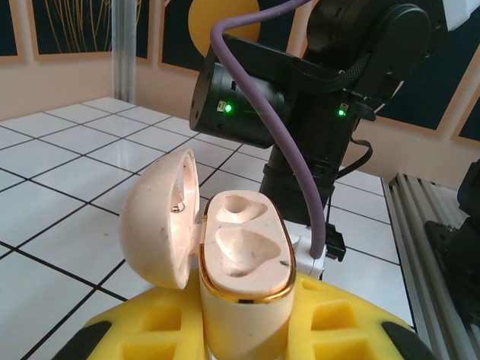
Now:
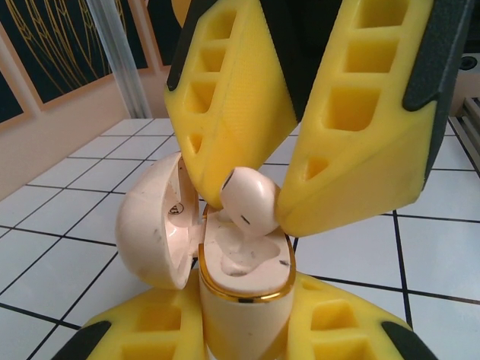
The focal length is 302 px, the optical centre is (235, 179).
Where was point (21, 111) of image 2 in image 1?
[15, 53]
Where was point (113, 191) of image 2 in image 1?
[86, 155]
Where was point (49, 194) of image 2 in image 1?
[18, 139]
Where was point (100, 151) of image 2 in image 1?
[78, 116]
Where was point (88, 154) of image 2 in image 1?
[66, 116]
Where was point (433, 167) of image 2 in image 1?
[362, 215]
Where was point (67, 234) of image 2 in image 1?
[33, 178]
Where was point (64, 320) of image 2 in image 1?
[18, 248]
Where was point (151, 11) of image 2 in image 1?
[168, 13]
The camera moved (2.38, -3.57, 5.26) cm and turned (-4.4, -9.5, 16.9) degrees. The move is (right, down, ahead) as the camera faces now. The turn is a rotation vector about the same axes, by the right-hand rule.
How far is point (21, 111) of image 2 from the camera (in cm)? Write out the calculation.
In image 1: (15, 53)
Lens distortion: small
Without the rotation = (15, 53) rotated by (4.4, 9.5, -16.9) degrees = (52, 98)
Parallax in x = 52 - 21 = 31 px
Pixels from centre = 52 - 235 = -183 px
Depth = (focal length * move right - pixels from centre * move ahead) / parallax = (302 * 2.38 - (-183) * 5.26) / 31 = (718.76 - (-962.58)) / 31 = 1681.34 / 31 = 54.2 cm
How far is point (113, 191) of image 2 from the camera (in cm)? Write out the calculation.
In image 1: (86, 155)
Lens distortion: small
Without the rotation = (86, 155) rotated by (4.4, 9.5, -16.9) degrees = (139, 169)
Parallax in x = 139 - 113 = 26 px
Pixels from centre = 139 - 235 = -96 px
Depth = (focal length * move right - pixels from centre * move ahead) / parallax = (302 * 2.38 - (-96) * 5.26) / 26 = (718.76 - (-504.96)) / 26 = 1223.72 / 26 = 47.1 cm
